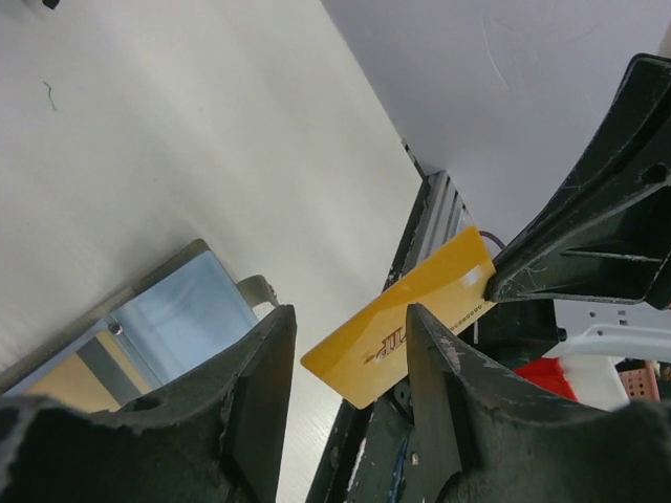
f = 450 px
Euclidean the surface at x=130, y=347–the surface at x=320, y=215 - 222 millimetres
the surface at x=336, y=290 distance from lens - 428 millimetres
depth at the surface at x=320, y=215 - 435 millimetres
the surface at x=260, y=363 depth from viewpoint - 93 millimetres
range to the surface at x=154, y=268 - 286 millimetres
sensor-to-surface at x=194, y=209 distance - 321 millimetres
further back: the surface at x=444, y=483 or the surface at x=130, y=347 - the surface at x=130, y=347
